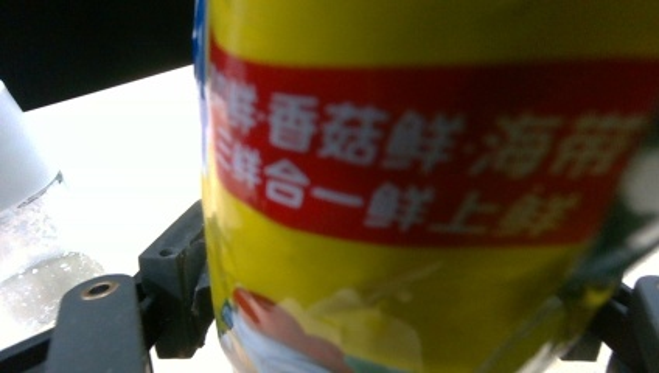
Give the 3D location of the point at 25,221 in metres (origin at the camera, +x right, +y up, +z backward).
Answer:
(-0.114, -0.013, -0.126)

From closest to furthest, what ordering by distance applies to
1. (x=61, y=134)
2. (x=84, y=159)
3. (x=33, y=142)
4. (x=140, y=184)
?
(x=33, y=142) → (x=140, y=184) → (x=84, y=159) → (x=61, y=134)

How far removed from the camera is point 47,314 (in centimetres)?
14.4

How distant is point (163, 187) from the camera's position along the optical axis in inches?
9.51

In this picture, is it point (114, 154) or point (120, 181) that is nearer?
point (120, 181)

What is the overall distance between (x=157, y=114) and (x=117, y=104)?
77 millimetres

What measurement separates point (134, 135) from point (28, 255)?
0.699 ft

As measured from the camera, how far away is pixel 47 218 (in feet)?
0.435

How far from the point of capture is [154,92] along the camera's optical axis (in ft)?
1.387

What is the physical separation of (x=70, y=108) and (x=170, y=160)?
0.759 feet

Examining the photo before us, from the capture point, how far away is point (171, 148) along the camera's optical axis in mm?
292

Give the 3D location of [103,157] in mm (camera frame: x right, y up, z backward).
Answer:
(-193, 24, -288)

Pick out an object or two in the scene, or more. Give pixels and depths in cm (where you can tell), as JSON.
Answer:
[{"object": "jar", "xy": [31, 257], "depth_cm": 13.2}, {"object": "pouch", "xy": [418, 154]}]

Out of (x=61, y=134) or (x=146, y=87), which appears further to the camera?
(x=146, y=87)

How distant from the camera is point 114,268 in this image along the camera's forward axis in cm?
17.8

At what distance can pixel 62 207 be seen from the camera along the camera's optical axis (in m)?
0.141

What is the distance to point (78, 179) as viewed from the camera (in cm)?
26.0
